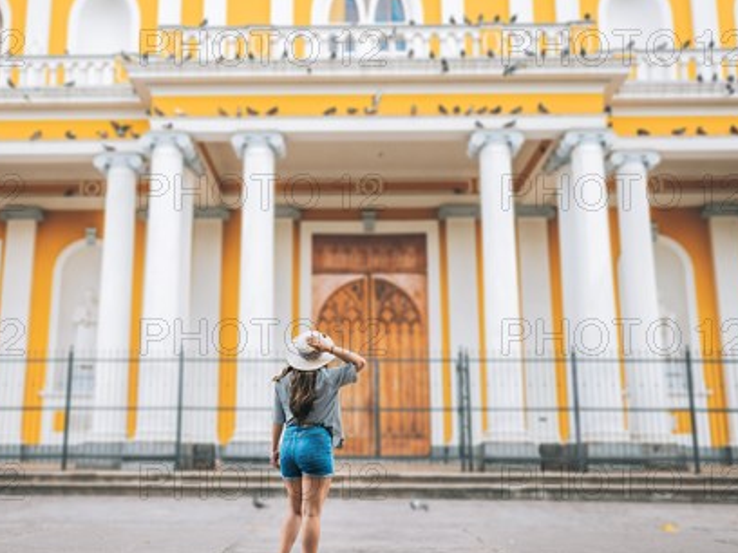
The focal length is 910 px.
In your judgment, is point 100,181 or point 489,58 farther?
point 100,181

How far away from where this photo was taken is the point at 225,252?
57.1ft

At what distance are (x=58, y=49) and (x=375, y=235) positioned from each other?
24.0 feet

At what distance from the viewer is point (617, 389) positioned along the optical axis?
13471 millimetres

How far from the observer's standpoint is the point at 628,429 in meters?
14.5

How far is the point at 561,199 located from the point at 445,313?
12.6 feet

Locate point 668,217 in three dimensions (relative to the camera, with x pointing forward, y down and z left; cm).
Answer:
(1827, -117, -590)

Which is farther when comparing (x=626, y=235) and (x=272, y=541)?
(x=626, y=235)

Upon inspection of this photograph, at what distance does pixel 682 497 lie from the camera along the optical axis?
468 inches

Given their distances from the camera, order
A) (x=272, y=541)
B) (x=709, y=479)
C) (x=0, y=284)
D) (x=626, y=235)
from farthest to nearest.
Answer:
(x=0, y=284) → (x=626, y=235) → (x=709, y=479) → (x=272, y=541)

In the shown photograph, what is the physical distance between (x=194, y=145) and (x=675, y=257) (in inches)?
387

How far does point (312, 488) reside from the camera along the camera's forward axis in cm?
508

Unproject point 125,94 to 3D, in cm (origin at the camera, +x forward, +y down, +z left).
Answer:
(1474, -301, 403)

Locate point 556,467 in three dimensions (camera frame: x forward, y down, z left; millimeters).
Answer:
(13136, 2702, -2645)

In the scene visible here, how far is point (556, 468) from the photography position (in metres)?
13.1

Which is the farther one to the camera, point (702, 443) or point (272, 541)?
point (702, 443)

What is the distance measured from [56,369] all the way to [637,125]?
37.4 ft

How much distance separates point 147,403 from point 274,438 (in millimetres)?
7959

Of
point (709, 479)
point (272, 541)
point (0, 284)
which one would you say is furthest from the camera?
point (0, 284)

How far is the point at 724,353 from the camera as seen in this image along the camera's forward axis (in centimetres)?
1769

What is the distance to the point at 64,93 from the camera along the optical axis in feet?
48.4

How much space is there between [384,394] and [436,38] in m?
6.88

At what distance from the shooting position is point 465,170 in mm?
17283
